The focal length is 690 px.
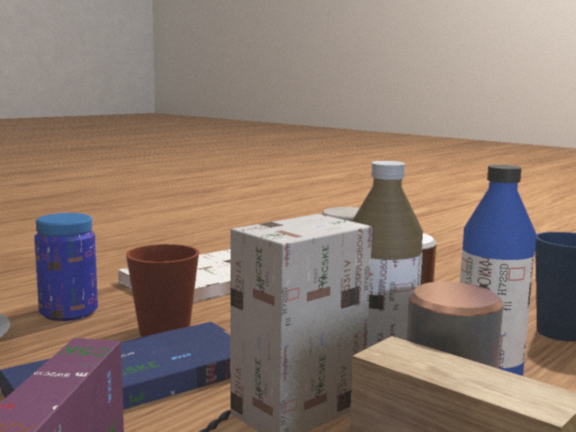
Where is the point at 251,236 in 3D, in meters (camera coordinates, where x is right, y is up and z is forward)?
(-0.028, -0.015, 0.524)

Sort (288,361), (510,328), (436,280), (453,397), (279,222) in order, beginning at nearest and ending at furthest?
1. (453,397)
2. (288,361)
3. (279,222)
4. (510,328)
5. (436,280)

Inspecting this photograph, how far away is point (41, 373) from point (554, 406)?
33.1cm

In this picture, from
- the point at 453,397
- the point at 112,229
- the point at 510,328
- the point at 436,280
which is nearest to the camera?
the point at 453,397

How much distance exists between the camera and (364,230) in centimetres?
55.6

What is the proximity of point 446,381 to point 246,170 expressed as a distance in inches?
62.21

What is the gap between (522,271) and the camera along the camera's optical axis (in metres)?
0.63

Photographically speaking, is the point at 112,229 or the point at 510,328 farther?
the point at 112,229

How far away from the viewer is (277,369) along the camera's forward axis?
0.52 metres

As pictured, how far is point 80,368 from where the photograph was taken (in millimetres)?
465

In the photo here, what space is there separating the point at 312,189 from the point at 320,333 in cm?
116.8

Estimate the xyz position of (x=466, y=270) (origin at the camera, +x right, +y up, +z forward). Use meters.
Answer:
(0.168, -0.051, 0.645)

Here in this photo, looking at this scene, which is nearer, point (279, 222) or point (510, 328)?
point (279, 222)

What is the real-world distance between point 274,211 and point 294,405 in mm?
905

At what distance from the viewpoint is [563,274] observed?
729mm

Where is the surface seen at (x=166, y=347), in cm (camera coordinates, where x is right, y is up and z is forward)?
(-11.7, -12.6, 65.8)

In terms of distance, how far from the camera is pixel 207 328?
70.8cm

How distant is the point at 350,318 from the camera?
562mm

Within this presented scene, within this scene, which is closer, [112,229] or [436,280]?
[436,280]

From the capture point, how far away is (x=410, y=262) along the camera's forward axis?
0.61 metres

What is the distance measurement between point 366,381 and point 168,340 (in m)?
0.25

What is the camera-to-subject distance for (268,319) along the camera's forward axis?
1.710 ft

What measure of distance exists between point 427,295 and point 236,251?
157 mm
